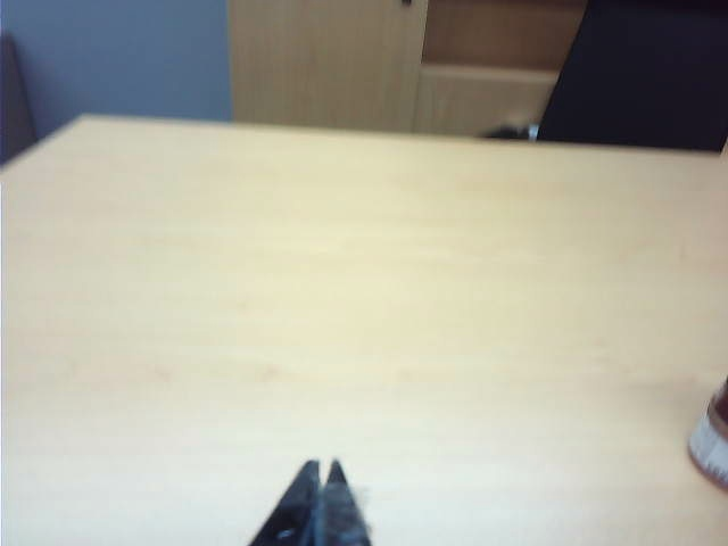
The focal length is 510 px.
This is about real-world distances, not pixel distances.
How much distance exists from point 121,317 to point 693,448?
0.414 m

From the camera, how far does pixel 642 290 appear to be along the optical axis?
0.515 metres

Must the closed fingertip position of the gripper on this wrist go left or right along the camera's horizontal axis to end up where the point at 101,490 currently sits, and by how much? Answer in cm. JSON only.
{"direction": "left", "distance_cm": 13.4}

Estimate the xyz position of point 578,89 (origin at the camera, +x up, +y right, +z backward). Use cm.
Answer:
(46.1, 51.0, -129.3)

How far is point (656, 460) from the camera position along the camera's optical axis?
1.063 feet

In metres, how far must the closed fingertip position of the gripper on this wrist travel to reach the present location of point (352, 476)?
0.215

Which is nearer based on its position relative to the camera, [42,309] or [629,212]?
[42,309]

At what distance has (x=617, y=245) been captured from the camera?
603 millimetres

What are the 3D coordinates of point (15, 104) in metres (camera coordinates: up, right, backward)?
(0.583, -1.227, -1.769)

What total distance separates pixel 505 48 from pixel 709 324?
152.3 centimetres

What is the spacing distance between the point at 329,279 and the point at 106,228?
247mm

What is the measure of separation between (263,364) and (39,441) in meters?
0.139

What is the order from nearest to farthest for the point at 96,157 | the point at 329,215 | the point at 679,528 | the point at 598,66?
the point at 679,528 < the point at 329,215 < the point at 96,157 < the point at 598,66

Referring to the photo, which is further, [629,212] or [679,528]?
[629,212]

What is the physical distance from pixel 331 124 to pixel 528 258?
1.169 meters

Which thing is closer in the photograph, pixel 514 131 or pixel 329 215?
pixel 329 215

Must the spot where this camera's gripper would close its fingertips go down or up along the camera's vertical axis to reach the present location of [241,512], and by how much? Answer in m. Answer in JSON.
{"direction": "down", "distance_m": 0.086}

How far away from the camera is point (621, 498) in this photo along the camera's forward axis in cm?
29.6

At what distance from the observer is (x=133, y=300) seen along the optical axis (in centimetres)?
43.1

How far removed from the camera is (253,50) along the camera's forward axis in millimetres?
1490

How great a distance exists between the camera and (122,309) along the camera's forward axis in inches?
16.47

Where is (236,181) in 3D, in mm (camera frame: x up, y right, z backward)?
(122, -181, -680)

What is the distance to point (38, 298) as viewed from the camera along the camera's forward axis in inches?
16.62

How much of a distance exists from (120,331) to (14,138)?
1752 millimetres

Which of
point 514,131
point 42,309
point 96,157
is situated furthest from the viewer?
point 514,131

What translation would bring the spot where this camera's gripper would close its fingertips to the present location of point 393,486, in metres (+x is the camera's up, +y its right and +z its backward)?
(-0.081, 0.020, -0.196)

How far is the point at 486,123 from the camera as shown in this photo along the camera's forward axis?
5.278ft
